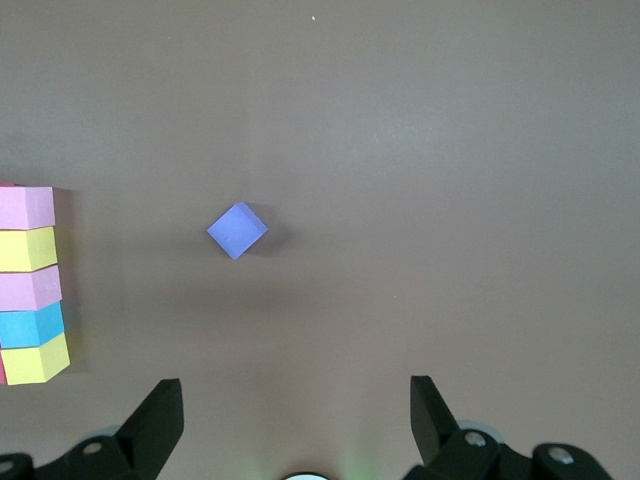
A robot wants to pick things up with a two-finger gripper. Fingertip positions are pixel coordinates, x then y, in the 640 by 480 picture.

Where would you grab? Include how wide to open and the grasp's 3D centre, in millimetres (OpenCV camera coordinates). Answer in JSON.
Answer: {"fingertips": [[219, 214], [262, 241]], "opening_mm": 79, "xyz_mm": [-125, -20, 599]}

